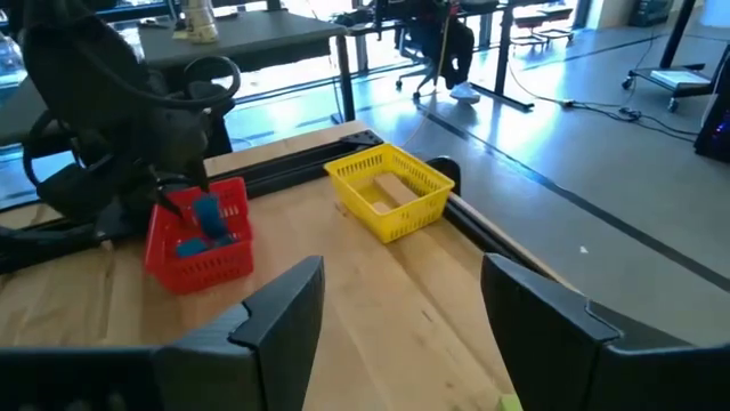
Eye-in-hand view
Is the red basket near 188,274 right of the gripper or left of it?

Left for the red basket near 188,274.

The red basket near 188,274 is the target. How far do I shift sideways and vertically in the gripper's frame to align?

Move 0.211 m left and 0.154 m down.

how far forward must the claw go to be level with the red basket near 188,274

0.254 m or so.

